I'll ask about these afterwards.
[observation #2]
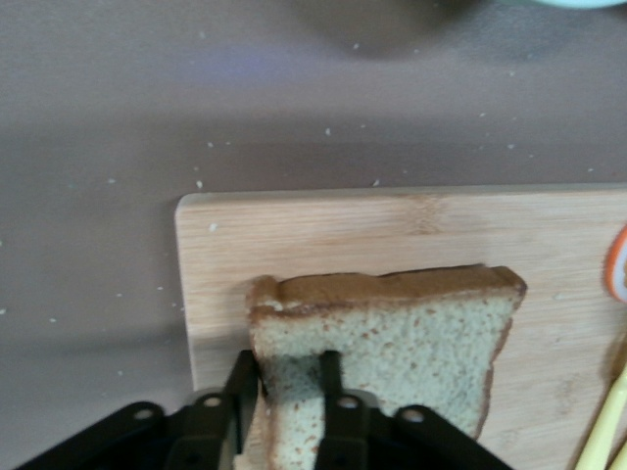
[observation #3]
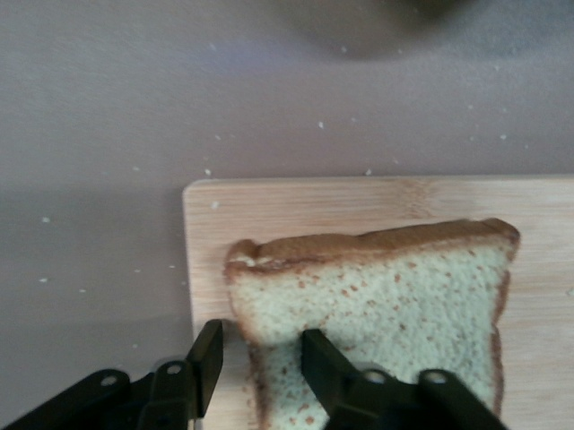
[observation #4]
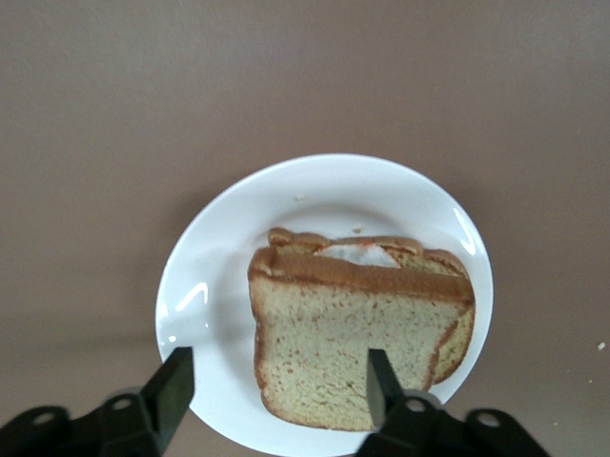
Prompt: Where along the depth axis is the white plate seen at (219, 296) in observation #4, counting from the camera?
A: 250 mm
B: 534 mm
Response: A

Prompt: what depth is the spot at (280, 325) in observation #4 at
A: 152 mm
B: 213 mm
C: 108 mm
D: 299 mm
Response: B

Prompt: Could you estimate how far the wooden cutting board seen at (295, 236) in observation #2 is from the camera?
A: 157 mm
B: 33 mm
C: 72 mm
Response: A

